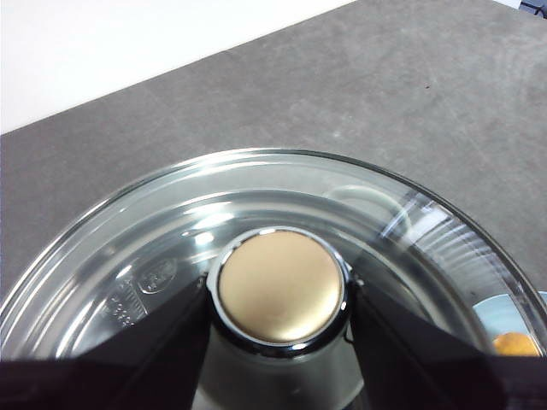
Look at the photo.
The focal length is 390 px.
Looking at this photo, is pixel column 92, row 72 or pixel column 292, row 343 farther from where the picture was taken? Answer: In this photo, of pixel column 92, row 72 and pixel column 292, row 343, the more distant one is pixel column 92, row 72.
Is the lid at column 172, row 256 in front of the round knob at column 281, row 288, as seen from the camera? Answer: No.
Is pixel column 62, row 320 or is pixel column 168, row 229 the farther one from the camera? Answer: Between pixel column 62, row 320 and pixel column 168, row 229, the greater distance from the camera belongs to pixel column 168, row 229.
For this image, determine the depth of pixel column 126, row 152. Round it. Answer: The camera sees pixel column 126, row 152 at a depth of 50 cm.
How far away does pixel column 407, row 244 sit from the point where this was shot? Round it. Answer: Measured from the camera, pixel column 407, row 244 is 18 cm away.
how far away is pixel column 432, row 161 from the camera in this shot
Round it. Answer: Pixel column 432, row 161 has a depth from the camera of 49 cm.
